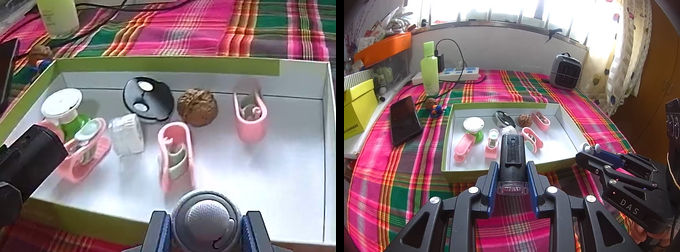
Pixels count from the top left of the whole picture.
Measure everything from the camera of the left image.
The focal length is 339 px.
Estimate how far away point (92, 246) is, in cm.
18.9
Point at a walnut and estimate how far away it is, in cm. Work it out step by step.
Pixel: (198, 107)
Opposite edges: (177, 107), (218, 107)
Size in the image = 218 - 177 = 41 px
Physical size: about 2.9 cm
Distance from the camera = focal length * physical size / size in the image = 339 * 2.9 / 41 = 24.0 cm
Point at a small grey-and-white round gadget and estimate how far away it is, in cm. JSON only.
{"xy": [206, 223], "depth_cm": 11.3}
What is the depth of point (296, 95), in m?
0.256
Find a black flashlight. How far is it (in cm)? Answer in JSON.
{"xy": [35, 154], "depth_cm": 14.8}
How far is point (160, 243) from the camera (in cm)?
10.0
